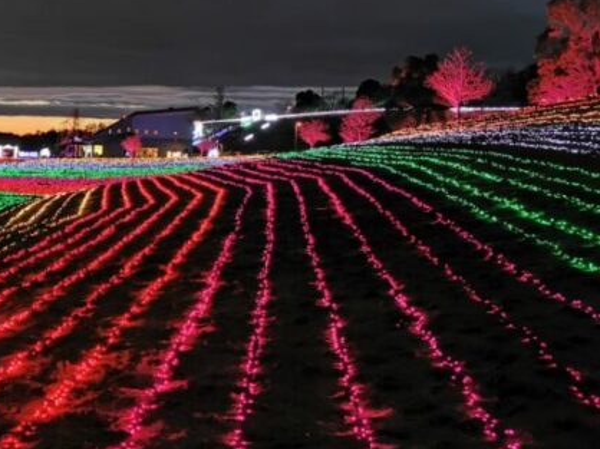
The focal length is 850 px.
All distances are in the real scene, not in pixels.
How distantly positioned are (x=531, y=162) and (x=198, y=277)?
9.52 metres

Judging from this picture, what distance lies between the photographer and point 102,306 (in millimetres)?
10475

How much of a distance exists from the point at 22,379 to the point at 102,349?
102 cm

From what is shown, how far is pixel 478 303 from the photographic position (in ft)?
30.0

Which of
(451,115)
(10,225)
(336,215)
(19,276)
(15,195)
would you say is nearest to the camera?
(19,276)

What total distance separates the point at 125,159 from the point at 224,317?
188 ft

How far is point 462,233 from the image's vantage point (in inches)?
503

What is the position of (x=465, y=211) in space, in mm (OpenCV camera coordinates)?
(2750, -215, 14398)

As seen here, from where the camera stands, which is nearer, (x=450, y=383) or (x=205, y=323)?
(x=450, y=383)

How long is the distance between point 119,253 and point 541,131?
52.3 ft

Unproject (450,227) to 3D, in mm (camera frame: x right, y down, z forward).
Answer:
(2310, 45, 13354)

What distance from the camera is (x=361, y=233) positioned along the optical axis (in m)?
13.8

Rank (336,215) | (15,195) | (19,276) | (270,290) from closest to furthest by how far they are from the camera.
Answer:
(270,290)
(19,276)
(336,215)
(15,195)

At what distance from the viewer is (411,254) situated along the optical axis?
1188cm

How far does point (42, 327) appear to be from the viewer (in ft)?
31.5

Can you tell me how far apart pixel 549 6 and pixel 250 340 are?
46.2 meters

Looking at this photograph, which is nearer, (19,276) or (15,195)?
(19,276)

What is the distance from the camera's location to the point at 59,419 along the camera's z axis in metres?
6.71

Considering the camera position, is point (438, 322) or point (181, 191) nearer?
point (438, 322)

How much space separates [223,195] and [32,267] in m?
8.37

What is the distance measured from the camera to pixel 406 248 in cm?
1228

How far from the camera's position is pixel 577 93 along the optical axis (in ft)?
164

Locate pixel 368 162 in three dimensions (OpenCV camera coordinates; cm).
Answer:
(194, -177, 2452)
